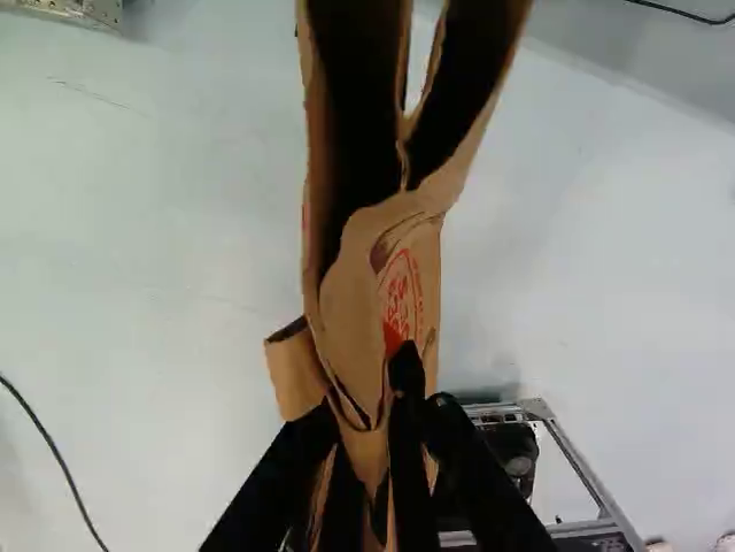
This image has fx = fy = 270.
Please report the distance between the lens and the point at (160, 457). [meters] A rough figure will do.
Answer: 0.78 meters.
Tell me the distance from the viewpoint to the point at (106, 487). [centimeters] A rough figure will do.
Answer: 84 centimeters.
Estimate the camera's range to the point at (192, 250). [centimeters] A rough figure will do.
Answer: 57 centimeters.
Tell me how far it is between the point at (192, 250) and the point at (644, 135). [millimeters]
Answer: 896 millimeters.
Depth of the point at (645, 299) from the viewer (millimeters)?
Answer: 591 millimeters.
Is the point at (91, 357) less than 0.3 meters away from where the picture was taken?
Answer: No.
